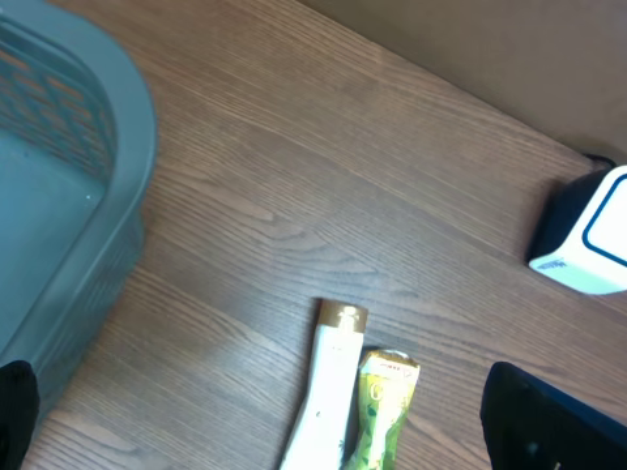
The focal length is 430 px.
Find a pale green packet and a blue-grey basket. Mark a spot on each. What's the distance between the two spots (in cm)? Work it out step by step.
Pale green packet: at (388, 371), depth ≈ 41.9 cm
Blue-grey basket: at (8, 229), depth ≈ 44.1 cm
Offset across the image ≈ 41.5 cm
Depth offset = 44.1 - 41.9 = 2.2 cm
Distance = sqrt(offset across the image^2 + depth offset^2) = sqrt(41.5^2 + 2.2^2) = 41.6 cm
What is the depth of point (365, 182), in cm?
49.0
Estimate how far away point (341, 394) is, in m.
0.423
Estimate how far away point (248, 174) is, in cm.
48.2
